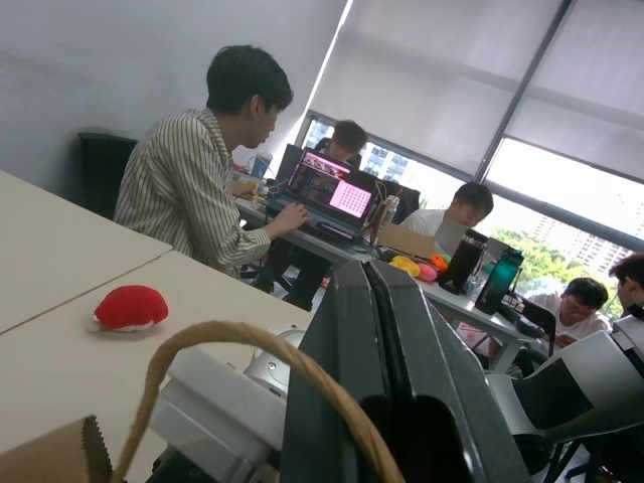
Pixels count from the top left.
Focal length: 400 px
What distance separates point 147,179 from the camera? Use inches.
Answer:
~36 in.
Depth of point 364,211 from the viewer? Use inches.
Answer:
~55 in.
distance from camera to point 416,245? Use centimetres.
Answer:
~137 cm.
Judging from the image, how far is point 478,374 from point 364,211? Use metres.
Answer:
~1.35 m.
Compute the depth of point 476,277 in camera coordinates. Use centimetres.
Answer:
~130 cm.
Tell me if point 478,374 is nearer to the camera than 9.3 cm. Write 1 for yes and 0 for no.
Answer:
1
